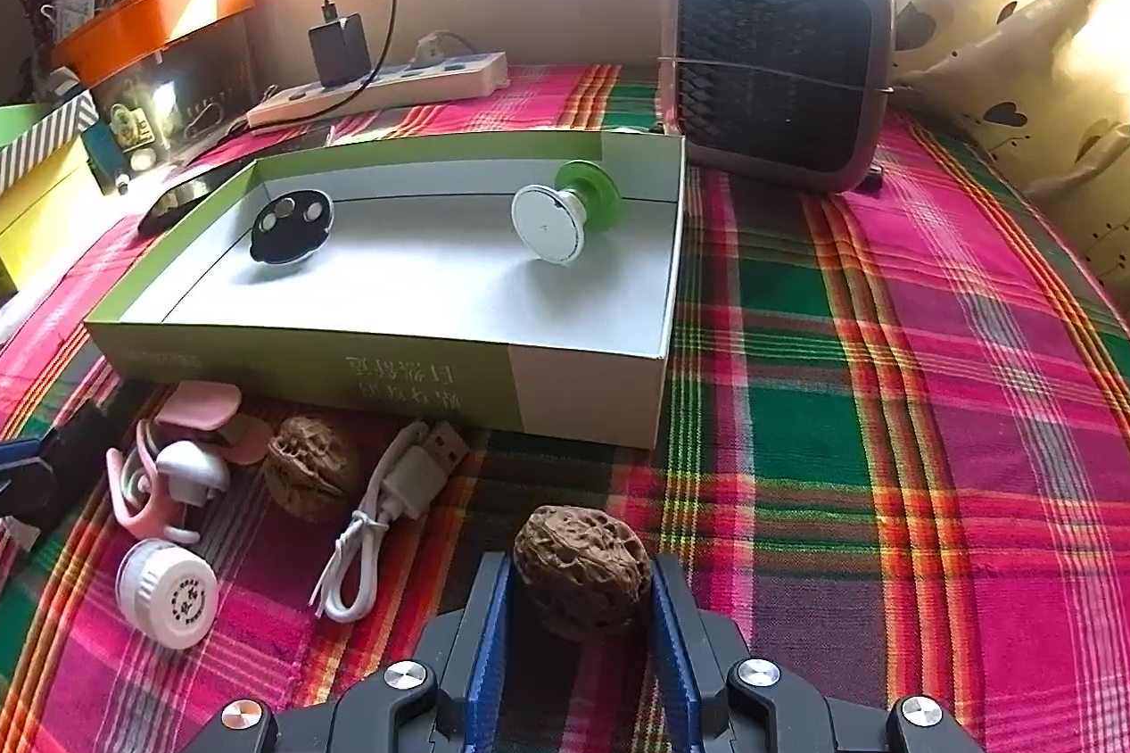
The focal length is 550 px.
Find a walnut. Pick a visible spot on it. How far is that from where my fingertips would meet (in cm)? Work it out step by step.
Where the fingertips would meet: at (578, 583), depth ≈ 12.9 cm
Walnut: at (580, 564), depth ≈ 10.8 cm
Ahead = object depth − fingertip depth = 10.8 − 12.9 = -2.1 cm
Right of the fingertips ≈ 0.0 cm
Down from the fingertips ≈ -1.0 cm
Distance = √(ahead² + right² + down²) = √((-2.1)² + 0.0² + (-1.0)²) = 2.3 cm
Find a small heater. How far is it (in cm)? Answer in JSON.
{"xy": [779, 40], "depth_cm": 19.7}
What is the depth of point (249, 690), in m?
0.113
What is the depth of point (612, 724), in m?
0.110
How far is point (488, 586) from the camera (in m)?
0.103
